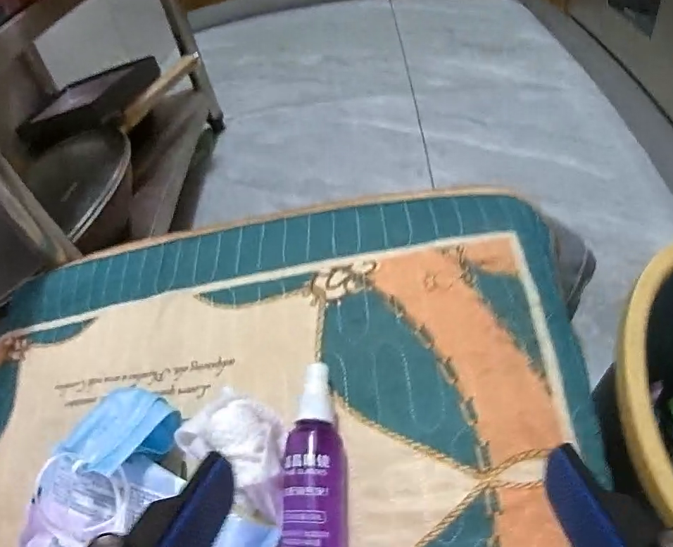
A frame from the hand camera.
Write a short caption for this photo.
A few small items rest on a patterned cloth above a grey tiled floor.
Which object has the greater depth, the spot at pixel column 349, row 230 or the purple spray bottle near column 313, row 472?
The spot at pixel column 349, row 230.
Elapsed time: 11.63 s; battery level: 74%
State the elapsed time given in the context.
The elapsed time is 11.63 s.
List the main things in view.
Bottle, face mask, white cloth, patterned cover, pan, shelf, bin
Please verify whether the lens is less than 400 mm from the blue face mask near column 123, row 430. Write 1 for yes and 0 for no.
1
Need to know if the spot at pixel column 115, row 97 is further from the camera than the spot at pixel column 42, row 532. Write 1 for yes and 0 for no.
1
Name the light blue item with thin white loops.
A face mask
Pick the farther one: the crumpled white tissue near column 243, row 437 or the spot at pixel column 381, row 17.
The spot at pixel column 381, row 17.
